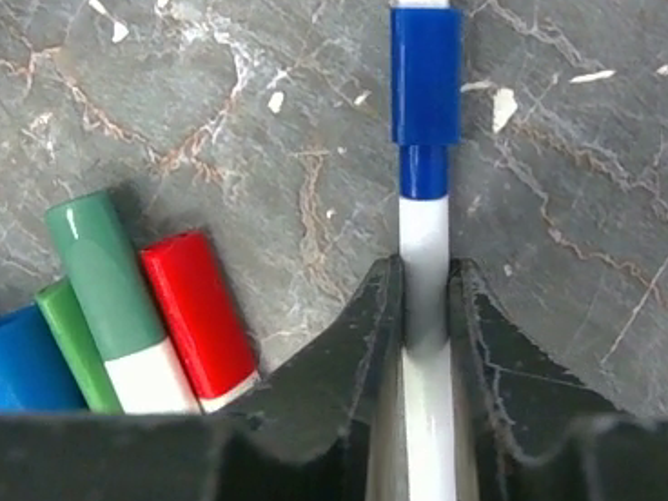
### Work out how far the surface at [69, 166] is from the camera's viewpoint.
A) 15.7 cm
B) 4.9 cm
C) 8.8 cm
A

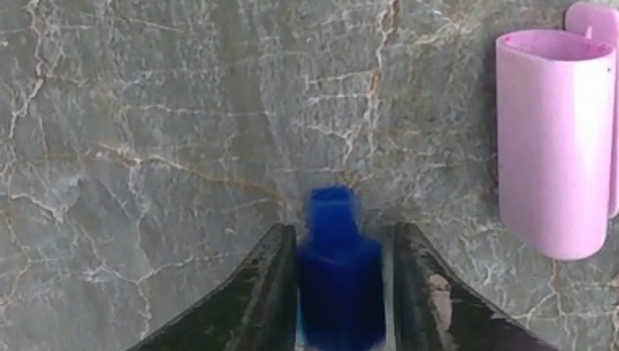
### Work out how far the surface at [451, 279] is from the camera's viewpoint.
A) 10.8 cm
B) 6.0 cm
A

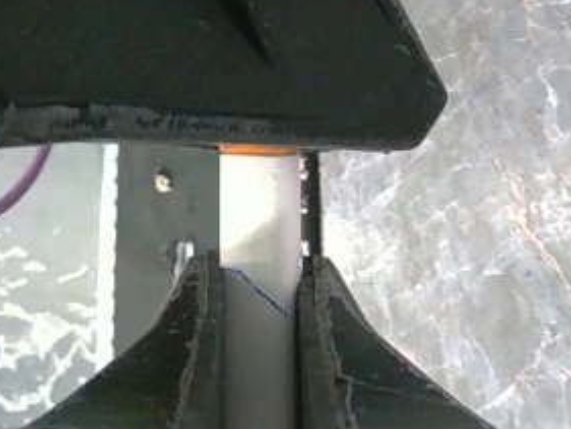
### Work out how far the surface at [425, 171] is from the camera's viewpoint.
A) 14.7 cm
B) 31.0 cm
B

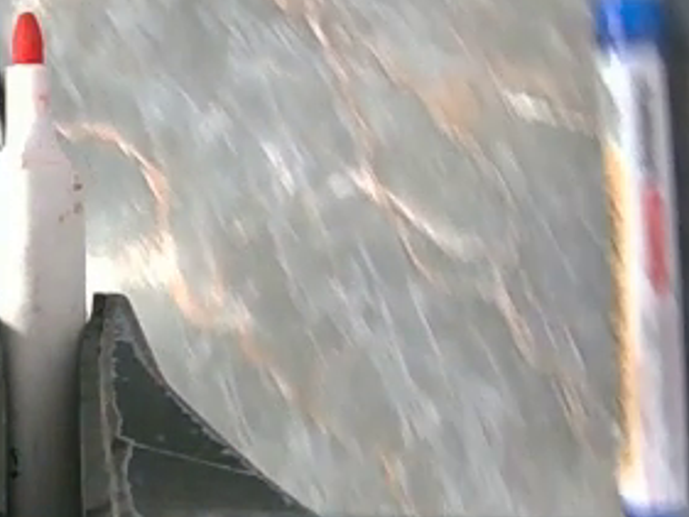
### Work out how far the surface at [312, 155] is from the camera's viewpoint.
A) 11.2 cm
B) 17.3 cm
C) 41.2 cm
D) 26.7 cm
D

